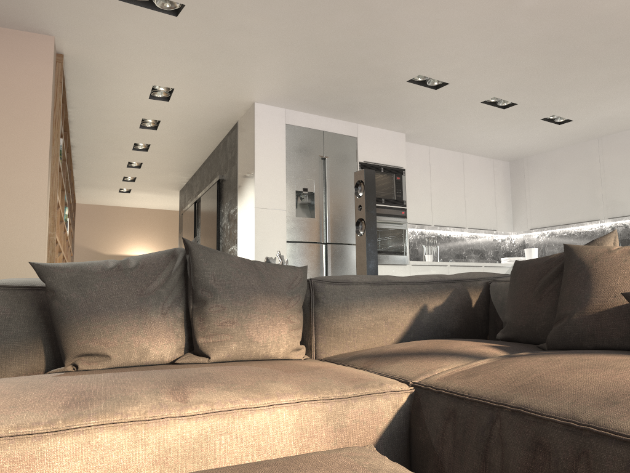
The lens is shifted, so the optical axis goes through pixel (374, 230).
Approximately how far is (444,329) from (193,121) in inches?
176

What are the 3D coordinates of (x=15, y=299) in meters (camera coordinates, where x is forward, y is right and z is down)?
(1.61, -1.07, 0.20)

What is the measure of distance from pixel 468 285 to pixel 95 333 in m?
1.47

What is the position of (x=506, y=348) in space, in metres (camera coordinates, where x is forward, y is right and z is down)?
(1.63, 0.39, 0.35)

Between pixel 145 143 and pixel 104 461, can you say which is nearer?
pixel 104 461

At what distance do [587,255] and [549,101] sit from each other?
13.5 ft

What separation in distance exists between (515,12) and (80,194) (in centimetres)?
835

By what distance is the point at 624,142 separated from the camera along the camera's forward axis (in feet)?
21.3

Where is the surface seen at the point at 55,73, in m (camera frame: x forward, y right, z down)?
(4.07, -2.40, -1.18)

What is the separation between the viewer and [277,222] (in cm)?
524

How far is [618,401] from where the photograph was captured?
940 millimetres

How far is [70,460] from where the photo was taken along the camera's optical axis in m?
0.99

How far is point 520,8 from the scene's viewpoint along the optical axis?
143 inches

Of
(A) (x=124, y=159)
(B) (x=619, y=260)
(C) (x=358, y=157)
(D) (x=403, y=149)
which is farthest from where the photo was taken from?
(A) (x=124, y=159)

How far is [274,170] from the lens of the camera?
528 cm

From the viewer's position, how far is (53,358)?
5.20ft

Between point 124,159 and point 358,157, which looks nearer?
point 358,157

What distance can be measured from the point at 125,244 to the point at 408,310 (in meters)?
9.85

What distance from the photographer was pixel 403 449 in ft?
4.28

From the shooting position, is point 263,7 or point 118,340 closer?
point 118,340

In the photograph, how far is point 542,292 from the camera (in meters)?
1.84

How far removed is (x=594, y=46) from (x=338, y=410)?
3.95 meters

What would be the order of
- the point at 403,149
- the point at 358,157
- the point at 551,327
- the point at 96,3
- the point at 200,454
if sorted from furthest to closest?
the point at 403,149 → the point at 358,157 → the point at 96,3 → the point at 551,327 → the point at 200,454
